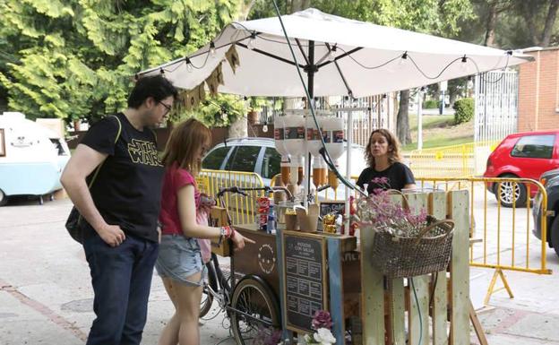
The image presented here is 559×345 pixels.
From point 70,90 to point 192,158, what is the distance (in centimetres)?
1444

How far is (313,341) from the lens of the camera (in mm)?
3469

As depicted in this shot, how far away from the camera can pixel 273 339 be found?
4027 mm

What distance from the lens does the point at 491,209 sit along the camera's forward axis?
12.5 meters

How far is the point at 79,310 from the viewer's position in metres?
5.87

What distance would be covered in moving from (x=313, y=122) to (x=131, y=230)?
1874 millimetres

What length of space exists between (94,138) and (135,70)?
14.5m

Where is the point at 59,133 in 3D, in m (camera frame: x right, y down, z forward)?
(-6.00, -1.05, 15.83)

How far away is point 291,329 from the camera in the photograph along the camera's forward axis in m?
3.88

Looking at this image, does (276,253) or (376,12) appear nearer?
(276,253)

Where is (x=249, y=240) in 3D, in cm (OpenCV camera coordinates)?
(-20, 46, 393)

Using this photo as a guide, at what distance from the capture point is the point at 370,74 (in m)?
5.86

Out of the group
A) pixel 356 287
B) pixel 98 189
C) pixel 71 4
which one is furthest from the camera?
pixel 71 4

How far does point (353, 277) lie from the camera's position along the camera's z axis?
11.9 ft

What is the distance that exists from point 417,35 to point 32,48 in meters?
15.0

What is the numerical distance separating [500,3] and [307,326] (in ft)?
103

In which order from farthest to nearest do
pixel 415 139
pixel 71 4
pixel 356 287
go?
pixel 415 139 → pixel 71 4 → pixel 356 287

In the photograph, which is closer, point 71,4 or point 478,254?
point 478,254

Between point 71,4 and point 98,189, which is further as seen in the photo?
point 71,4

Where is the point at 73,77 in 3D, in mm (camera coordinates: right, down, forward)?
(-5879, -2715, 16578)

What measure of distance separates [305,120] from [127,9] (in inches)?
578

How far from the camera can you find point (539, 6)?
100ft

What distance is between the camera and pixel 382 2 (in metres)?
18.0
